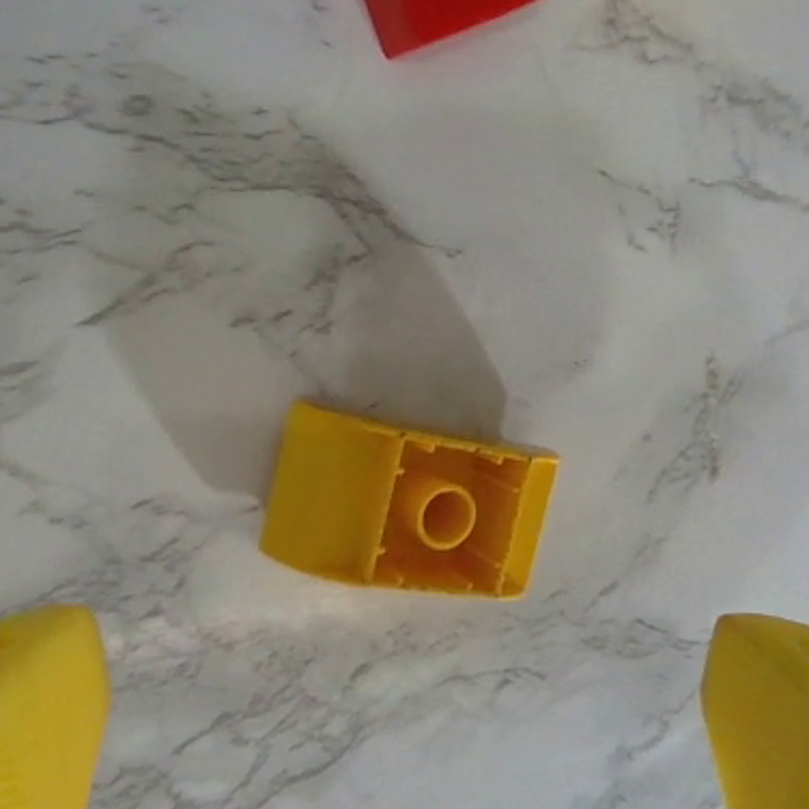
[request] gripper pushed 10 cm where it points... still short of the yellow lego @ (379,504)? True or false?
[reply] False.
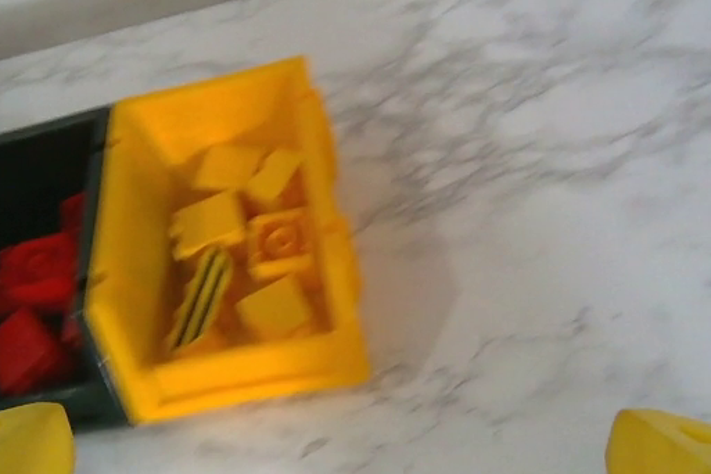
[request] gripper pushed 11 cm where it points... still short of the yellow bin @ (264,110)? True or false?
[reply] True.
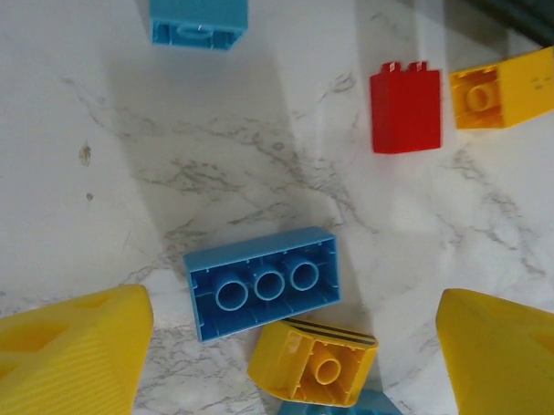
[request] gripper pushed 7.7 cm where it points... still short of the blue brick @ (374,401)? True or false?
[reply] False.
